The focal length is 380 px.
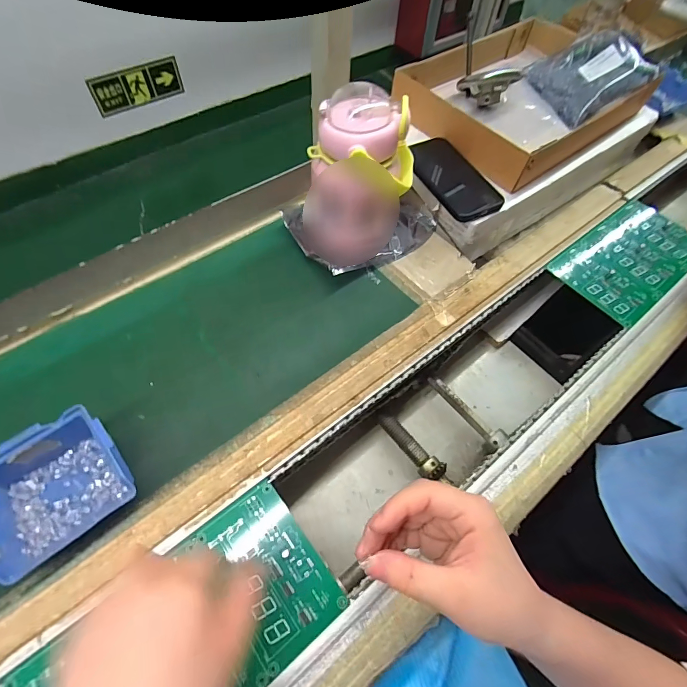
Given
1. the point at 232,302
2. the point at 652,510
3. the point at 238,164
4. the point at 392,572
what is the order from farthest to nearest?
the point at 238,164 > the point at 652,510 > the point at 232,302 > the point at 392,572

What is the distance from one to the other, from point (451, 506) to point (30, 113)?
8.780 feet

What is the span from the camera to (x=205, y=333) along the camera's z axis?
16.95 inches

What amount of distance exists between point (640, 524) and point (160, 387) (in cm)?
63.0

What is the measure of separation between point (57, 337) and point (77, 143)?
2.28m

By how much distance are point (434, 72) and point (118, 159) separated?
4.848 ft

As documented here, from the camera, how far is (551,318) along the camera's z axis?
112.4 cm

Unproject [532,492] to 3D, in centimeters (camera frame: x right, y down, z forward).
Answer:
(17.4, 13.7, 34.9)

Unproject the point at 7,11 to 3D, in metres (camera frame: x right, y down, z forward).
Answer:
(-1.511, -1.492, 1.706)

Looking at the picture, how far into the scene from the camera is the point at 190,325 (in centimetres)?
43.5

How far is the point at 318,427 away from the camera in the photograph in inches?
14.92

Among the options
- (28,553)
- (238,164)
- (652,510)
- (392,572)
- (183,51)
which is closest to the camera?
(392,572)

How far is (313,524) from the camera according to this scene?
0.44m

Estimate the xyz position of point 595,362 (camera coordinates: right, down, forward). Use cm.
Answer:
(28.6, 2.2, 43.1)

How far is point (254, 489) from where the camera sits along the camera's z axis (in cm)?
35.3

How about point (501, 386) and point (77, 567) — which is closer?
point (77, 567)

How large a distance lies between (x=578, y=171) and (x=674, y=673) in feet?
1.97

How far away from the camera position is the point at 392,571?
0.743ft

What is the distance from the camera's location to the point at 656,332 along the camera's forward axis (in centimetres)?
43.8

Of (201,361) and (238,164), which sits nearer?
(201,361)

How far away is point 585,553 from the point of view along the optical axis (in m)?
0.56

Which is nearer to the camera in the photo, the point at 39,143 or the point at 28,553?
the point at 28,553

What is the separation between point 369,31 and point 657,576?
2260mm
